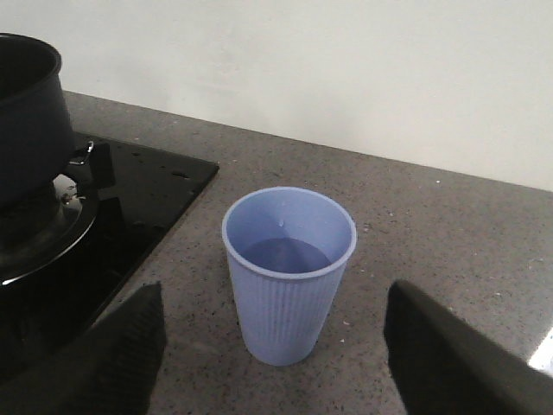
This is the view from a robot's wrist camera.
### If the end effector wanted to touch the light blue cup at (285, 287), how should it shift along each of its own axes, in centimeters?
right by 0.4, then down by 5.7, then forward by 10.2

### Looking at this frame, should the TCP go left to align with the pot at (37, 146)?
yep

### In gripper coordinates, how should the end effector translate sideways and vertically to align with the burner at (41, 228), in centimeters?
left by 20.7, then down by 8.6

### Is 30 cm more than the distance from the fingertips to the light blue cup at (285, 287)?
yep

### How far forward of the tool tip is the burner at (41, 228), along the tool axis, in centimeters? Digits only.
24.7

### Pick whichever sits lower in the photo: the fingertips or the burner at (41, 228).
the fingertips

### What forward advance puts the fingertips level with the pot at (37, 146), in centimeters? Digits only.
22.5

